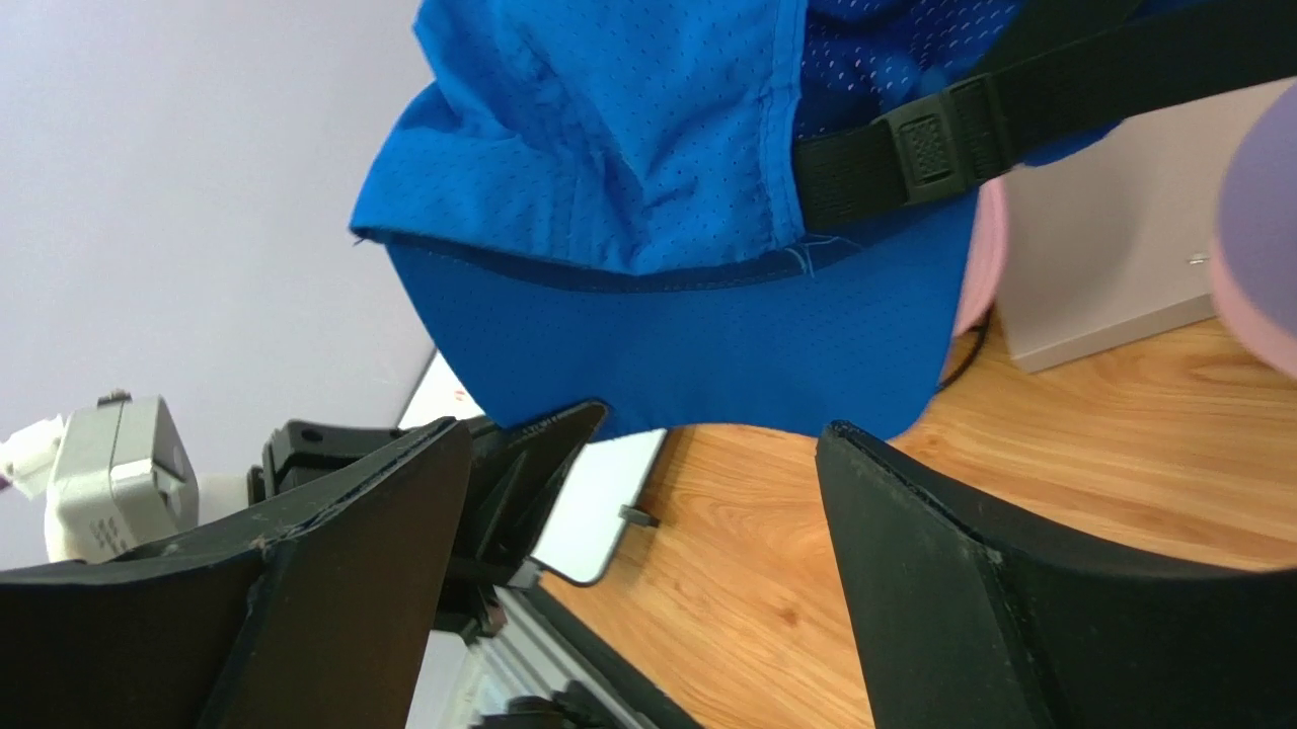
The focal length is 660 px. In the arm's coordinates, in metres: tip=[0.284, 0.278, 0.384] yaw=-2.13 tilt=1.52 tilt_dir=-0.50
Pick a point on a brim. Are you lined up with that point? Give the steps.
Brim: at (686, 349)
Going straight down, the gripper lands at: (1149, 654)
Gap right in the image ≈ -0.040 m
Gap up in the image ≈ 0.075 m
Image right, in the arm's axes = (cos(yaw), sin(yaw)) = (cos(-2.13), sin(-2.13)) = (-0.531, -0.848)
Image up, in the arm's axes = (-sin(yaw), cos(yaw)) = (0.848, -0.531)
Move = gap right × image right + gap up × image up = -0.040 × (-0.531, -0.848) + 0.075 × (0.848, -0.531) = (0.085, -0.006) m
Target = tip + move = (0.284, 0.278) + (0.085, -0.006) = (0.369, 0.272) m
Distance to move = √(0.085² + (-0.006)²) = 0.085 m
Lined up (within 0.02 m)? 0.085 ≥ 0.02, so no
